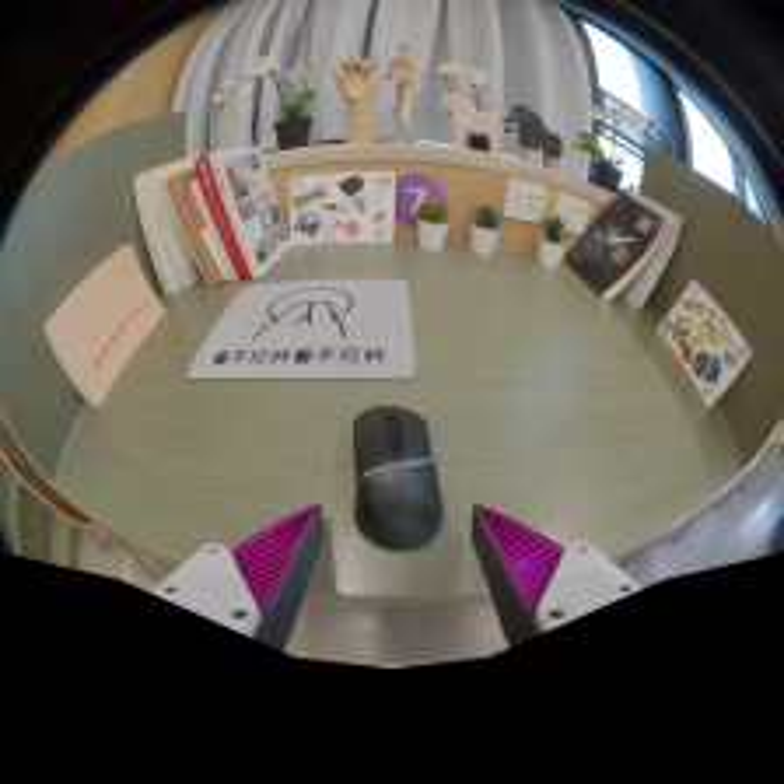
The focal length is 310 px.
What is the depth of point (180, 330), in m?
0.353
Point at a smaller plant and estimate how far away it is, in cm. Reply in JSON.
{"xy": [484, 215], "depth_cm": 48.8}
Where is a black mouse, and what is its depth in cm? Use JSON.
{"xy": [397, 505], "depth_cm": 17.7}
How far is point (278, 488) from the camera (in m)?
0.214
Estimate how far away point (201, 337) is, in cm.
34.0
